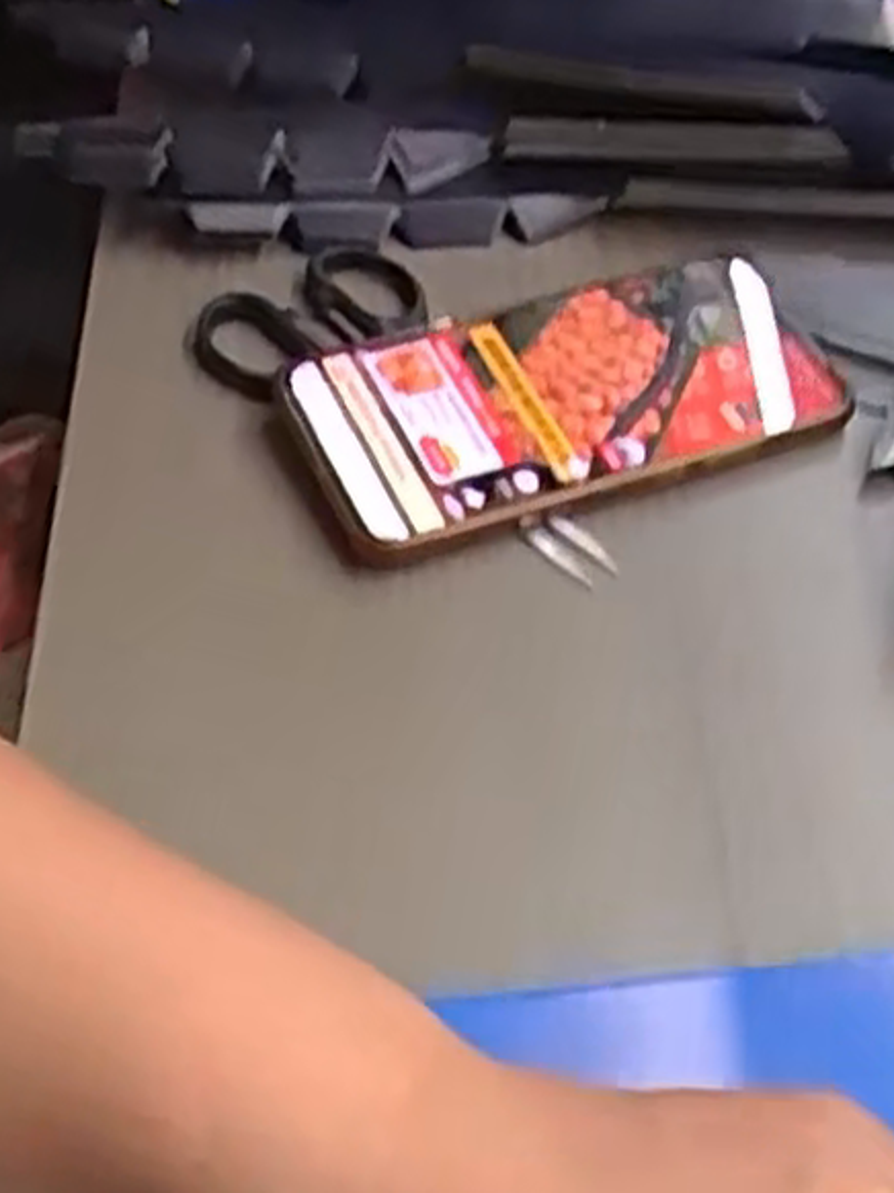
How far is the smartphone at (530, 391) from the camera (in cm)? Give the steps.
Opposite edges: (318, 484), (823, 354)
Physical size parallel to the image plane ≈ 15.3 cm
Size in pixels = √((823 - 318)² + (484 - 354)²) = 521 px
Focal length ≈ 1560 px
Distance = focal length × physical size / size in pixels = 1560 × 15.3 / 521 = 45.8 cm
